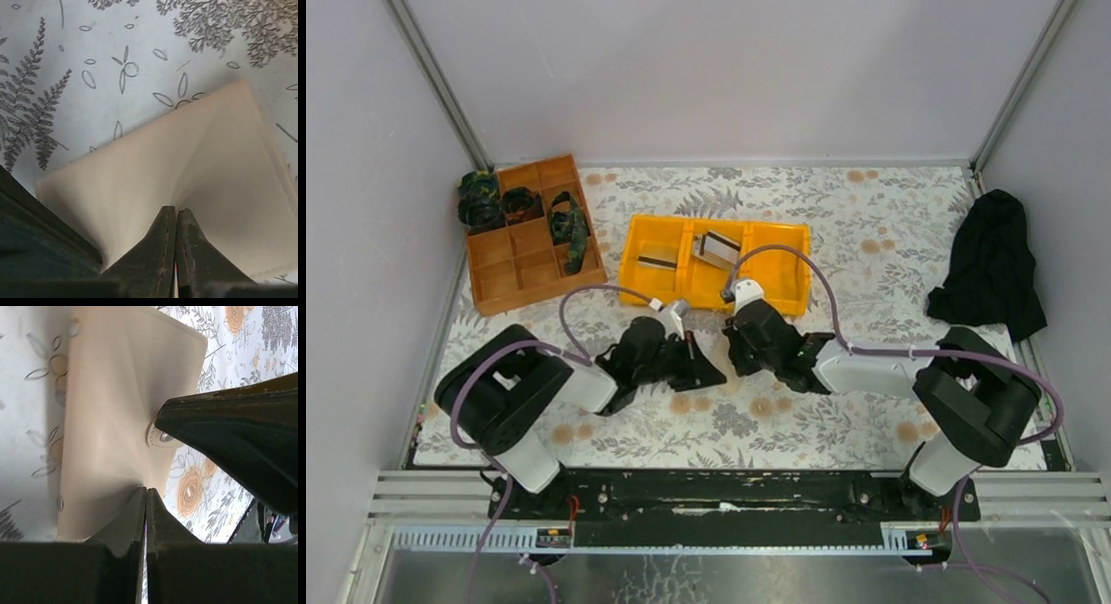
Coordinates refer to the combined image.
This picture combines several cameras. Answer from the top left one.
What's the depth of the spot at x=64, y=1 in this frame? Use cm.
18.5 cm.

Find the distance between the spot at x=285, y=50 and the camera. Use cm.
16.0 cm.

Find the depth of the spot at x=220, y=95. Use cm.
15.7 cm.

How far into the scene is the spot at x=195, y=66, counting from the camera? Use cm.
17.0 cm.

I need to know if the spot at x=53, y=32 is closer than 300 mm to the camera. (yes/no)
Yes.

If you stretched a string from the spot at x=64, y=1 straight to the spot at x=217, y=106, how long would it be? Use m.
0.090 m.

